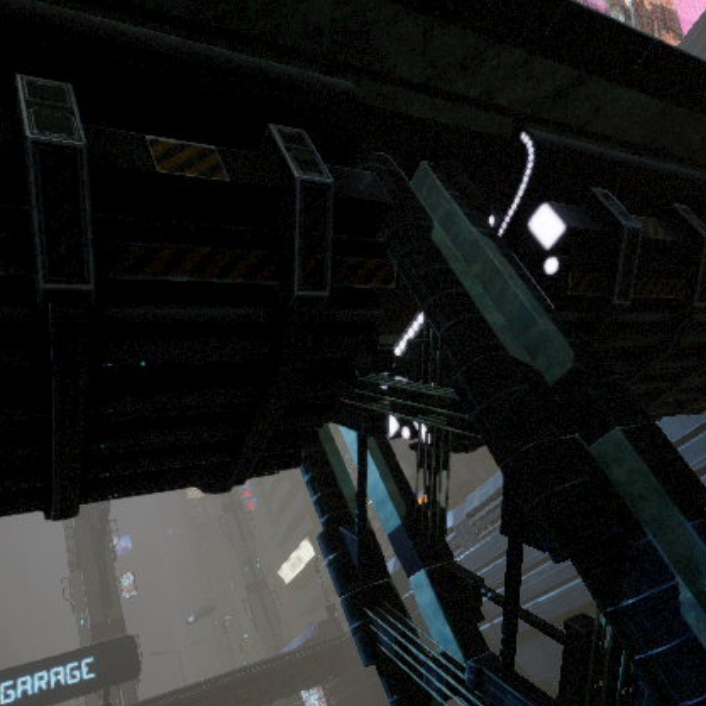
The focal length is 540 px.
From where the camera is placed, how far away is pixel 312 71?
14.2 feet

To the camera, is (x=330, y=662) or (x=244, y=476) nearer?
(x=244, y=476)

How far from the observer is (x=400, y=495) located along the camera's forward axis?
19.3ft

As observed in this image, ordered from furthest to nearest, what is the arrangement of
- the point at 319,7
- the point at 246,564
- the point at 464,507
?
the point at 246,564
the point at 464,507
the point at 319,7

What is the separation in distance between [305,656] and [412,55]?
105 ft

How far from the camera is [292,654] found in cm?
2994

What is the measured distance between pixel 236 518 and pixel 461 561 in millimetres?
37980

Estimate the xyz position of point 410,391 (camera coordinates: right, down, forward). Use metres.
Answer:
(0.43, 0.33, 4.22)

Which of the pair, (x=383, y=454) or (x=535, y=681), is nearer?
(x=383, y=454)

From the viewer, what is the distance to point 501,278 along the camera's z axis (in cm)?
451

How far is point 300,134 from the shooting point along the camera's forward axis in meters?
3.51

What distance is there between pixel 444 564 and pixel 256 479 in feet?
224

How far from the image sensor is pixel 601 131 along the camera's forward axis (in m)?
6.08

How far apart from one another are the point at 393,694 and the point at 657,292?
446cm

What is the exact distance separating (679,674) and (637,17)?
57.5m

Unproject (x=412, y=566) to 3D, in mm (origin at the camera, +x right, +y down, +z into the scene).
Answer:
(607, 2265, 5494)

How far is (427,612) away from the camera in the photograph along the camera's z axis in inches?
208

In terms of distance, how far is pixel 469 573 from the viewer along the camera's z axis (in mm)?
5294

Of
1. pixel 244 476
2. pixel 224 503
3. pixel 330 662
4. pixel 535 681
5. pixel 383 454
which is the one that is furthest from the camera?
pixel 224 503

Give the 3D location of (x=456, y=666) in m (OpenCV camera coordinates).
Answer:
(0.80, 2.46, 4.01)

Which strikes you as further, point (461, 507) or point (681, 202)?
point (461, 507)

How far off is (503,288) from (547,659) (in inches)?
781

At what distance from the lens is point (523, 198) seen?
5107 millimetres
